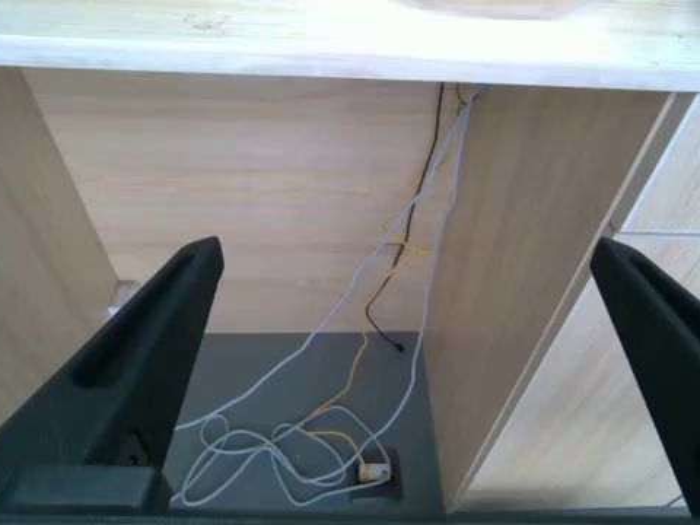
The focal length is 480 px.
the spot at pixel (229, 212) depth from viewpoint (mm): 1055
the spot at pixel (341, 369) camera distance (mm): 1265
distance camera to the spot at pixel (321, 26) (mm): 313
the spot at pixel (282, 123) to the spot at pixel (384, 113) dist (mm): 186
